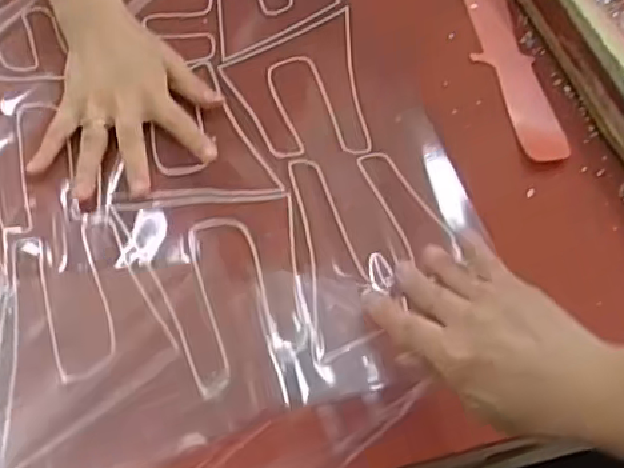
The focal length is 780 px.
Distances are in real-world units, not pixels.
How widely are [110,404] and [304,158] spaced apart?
21.3 cm

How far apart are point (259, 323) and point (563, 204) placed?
253 mm

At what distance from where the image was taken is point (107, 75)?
1.955 ft

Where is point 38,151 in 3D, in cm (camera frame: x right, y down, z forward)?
(-19.9, -6.0, 57.8)

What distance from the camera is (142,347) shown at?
0.468 meters

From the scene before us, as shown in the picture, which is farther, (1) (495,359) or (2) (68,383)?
(2) (68,383)

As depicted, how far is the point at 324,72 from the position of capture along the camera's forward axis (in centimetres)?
62.0

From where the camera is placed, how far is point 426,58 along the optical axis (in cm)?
64.9

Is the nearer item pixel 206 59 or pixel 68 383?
pixel 68 383

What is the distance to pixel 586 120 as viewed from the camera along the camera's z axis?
2.030 feet

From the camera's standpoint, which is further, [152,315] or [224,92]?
[224,92]

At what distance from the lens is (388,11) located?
26.44 inches

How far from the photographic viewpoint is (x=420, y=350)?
41.3 centimetres

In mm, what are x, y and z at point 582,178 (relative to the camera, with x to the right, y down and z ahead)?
(206, -43, 586)

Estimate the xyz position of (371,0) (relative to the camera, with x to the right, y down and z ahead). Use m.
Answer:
(0.052, -0.202, 0.678)

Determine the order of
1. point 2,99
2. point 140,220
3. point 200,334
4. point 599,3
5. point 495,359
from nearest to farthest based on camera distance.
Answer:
point 495,359, point 200,334, point 140,220, point 2,99, point 599,3

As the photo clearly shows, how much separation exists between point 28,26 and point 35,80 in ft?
0.178

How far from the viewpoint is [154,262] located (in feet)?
1.628

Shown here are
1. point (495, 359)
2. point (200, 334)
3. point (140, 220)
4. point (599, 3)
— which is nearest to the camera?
point (495, 359)

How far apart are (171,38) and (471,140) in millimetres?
262

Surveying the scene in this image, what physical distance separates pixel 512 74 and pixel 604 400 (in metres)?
0.343

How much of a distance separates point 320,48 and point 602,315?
0.304 metres

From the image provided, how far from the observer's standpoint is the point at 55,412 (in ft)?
1.493
